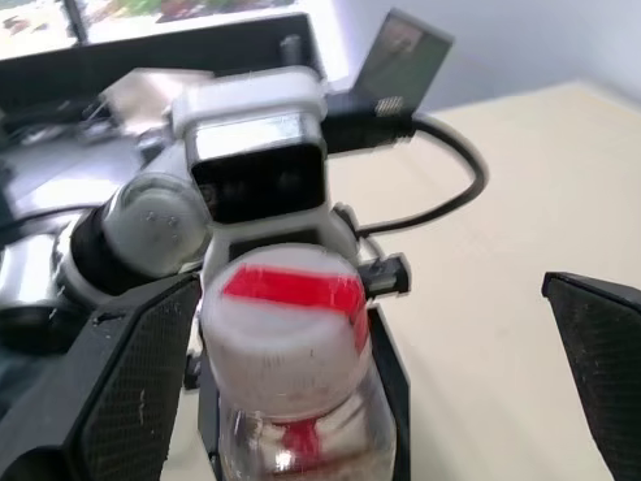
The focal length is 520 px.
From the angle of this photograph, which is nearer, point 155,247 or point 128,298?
point 128,298

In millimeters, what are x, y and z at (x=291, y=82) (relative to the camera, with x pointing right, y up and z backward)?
(-8, 46, -150)

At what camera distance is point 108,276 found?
0.28 meters

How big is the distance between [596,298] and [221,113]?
10.4cm

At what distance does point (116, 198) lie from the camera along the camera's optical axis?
260 millimetres

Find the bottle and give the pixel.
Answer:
(290, 438)

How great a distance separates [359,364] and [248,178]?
65 millimetres

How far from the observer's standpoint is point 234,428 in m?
0.11

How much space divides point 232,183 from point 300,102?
0.03m

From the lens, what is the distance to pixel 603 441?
8.3 cm

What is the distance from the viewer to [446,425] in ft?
1.23

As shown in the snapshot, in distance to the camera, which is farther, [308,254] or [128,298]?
[308,254]

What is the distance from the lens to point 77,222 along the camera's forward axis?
28.7cm

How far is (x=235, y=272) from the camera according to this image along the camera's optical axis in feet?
0.35

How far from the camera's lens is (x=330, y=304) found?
9.9 cm

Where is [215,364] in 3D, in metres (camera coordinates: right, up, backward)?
(-0.021, -0.025, -0.105)

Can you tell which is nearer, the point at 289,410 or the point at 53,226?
the point at 289,410
